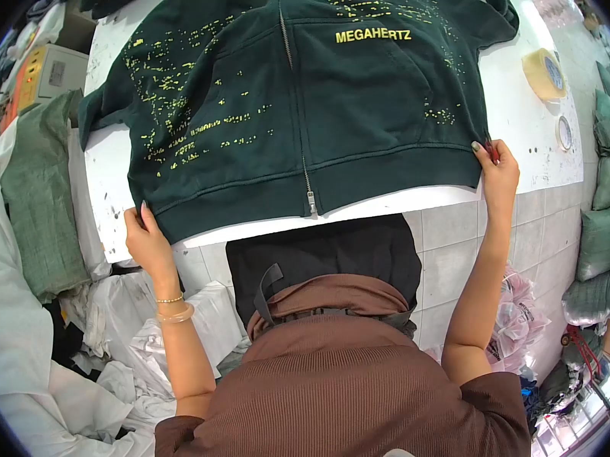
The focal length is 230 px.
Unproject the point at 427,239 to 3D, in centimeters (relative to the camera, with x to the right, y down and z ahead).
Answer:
(66.1, 6.2, 114.7)

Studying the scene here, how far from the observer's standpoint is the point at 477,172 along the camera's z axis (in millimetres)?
292

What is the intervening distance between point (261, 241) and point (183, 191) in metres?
0.149

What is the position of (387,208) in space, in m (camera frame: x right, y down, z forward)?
(0.118, -0.029, 0.321)

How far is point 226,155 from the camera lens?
0.296 meters

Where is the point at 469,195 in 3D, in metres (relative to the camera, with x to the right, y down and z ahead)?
(0.268, -0.054, 0.312)

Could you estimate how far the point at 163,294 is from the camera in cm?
29.0

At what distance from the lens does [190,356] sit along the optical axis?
293 mm

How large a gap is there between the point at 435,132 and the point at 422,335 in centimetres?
145.5

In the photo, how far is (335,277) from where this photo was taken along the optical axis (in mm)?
325

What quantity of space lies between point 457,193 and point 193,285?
4.384ft

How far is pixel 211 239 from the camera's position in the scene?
1.128 ft

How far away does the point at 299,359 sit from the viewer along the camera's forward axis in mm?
230

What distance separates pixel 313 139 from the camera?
289 mm

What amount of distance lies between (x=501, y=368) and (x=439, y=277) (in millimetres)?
681

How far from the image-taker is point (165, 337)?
29.3cm

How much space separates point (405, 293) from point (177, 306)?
37.9 cm

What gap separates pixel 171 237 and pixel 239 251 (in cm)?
13.1
